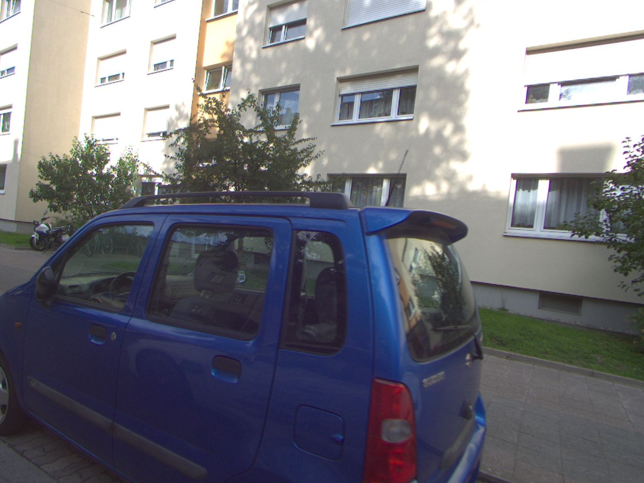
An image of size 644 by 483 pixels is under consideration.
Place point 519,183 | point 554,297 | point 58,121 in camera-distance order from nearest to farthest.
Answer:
point 554,297 < point 519,183 < point 58,121

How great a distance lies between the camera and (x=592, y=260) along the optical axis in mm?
9183

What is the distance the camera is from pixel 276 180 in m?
9.69

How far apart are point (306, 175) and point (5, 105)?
1682cm

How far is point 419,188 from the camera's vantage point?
11.1 m

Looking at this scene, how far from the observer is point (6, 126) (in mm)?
20635

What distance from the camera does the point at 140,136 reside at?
1765 centimetres

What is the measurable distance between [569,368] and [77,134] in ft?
72.7

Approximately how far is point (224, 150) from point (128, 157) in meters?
10.6

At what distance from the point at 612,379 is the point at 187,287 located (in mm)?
5753

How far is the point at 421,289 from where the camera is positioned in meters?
1.70

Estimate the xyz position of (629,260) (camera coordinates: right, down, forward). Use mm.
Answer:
(6020, 368, 8768)

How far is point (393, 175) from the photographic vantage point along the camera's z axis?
11.7m

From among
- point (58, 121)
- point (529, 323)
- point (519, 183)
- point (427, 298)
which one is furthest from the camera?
point (58, 121)

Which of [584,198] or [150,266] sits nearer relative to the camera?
[150,266]

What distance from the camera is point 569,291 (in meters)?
9.35

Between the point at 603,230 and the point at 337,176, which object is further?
the point at 337,176

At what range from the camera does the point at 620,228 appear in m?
7.78

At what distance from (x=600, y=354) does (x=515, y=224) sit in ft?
13.9

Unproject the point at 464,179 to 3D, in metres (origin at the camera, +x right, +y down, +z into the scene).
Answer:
(3.42, -1.46, 10.58)

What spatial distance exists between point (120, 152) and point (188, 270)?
17022 mm

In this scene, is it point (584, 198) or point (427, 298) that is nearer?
point (427, 298)

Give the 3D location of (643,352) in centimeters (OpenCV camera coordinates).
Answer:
(516, 173, 715)
